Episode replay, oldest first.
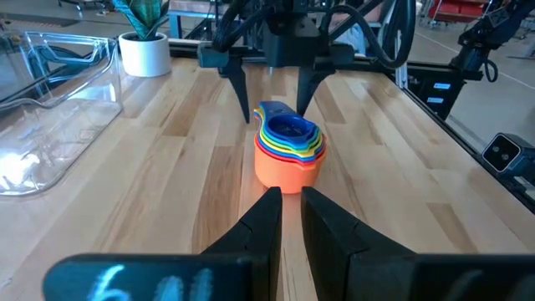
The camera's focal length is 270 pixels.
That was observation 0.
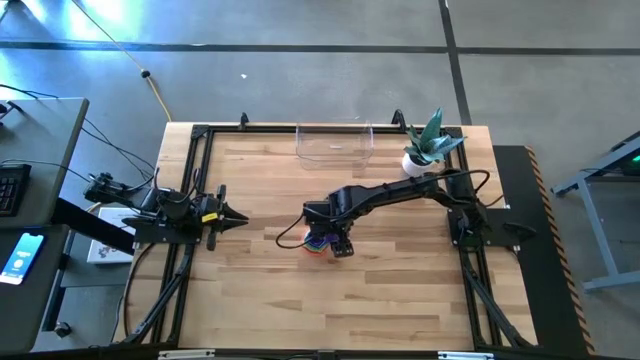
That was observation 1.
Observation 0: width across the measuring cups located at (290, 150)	81 millimetres
